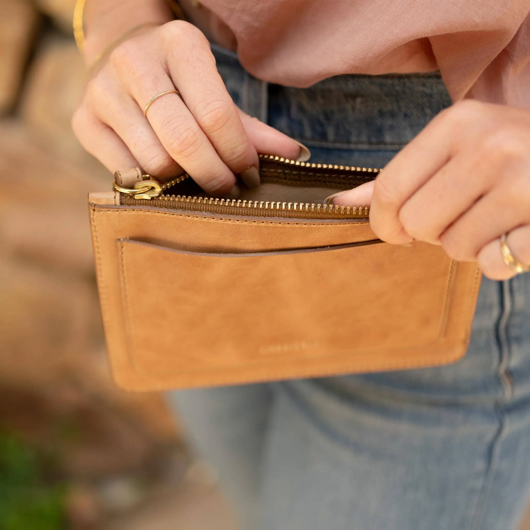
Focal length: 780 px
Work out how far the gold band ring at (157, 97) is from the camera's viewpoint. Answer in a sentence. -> The camera's distance to the gold band ring at (157, 97) comes out to 33.6 cm.
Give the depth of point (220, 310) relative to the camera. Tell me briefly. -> The camera's distance to point (220, 310) comes out to 38.1 cm.
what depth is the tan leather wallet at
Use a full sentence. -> The camera's distance to the tan leather wallet comes out to 36.7 cm.
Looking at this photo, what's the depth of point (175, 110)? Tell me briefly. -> Point (175, 110) lies at roughly 33.4 cm from the camera.
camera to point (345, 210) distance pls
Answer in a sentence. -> Seen from the camera, point (345, 210) lies at a depth of 34.1 cm.
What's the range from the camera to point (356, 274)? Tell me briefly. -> Point (356, 274) is at a depth of 36.5 cm.
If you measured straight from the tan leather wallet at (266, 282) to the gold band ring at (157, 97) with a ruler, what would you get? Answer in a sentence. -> Measured in 3D, the distance from the tan leather wallet at (266, 282) to the gold band ring at (157, 97) is 9.9 cm.
